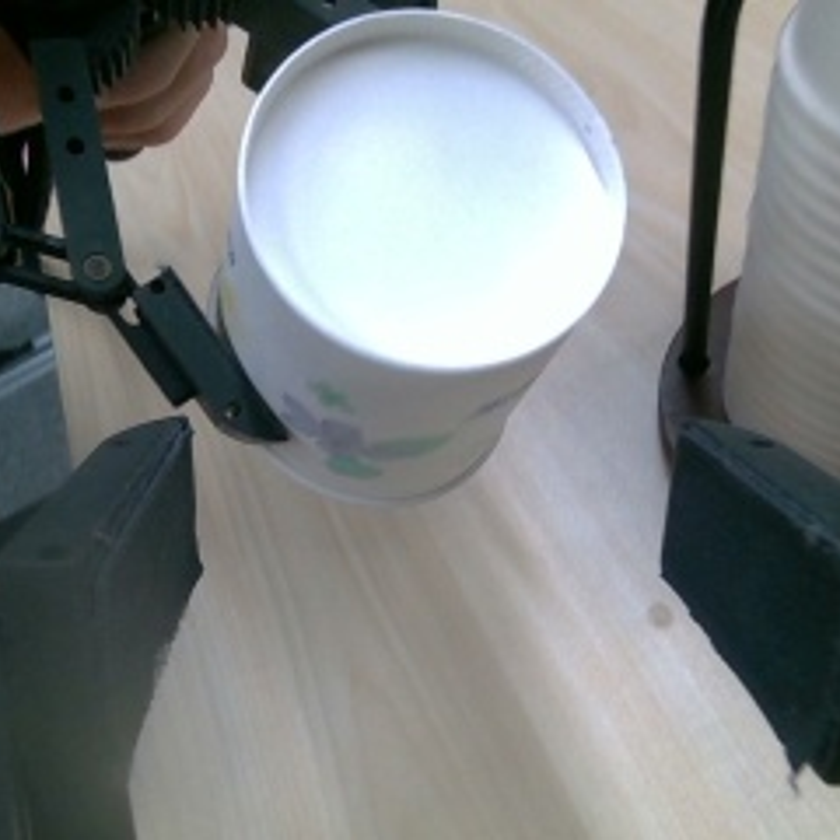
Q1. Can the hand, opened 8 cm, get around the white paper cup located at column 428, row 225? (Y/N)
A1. Y

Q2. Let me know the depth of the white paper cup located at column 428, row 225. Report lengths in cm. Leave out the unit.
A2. 10.7

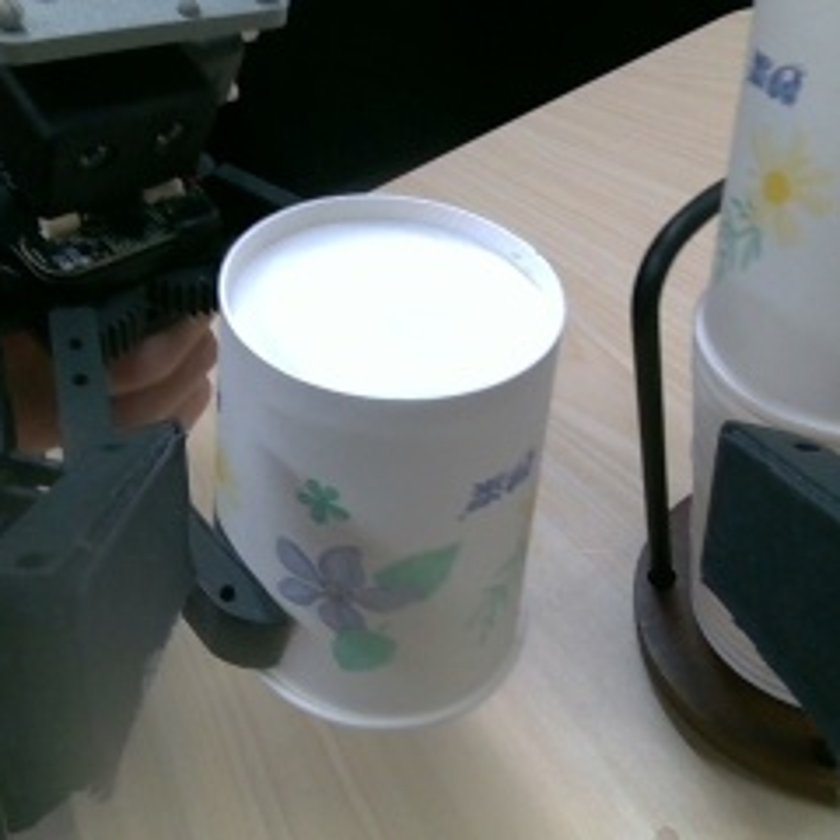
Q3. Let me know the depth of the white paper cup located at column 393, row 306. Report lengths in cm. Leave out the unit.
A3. 12.0

